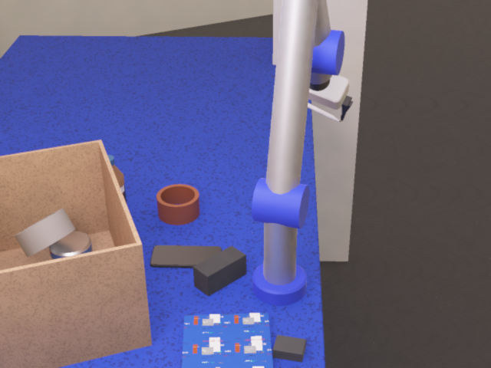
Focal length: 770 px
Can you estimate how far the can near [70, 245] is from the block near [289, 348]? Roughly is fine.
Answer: 0.5m
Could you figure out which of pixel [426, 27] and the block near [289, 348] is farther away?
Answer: Pixel [426, 27]
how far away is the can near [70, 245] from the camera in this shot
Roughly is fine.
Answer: 1.6m
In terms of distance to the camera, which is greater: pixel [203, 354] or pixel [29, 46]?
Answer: Pixel [29, 46]
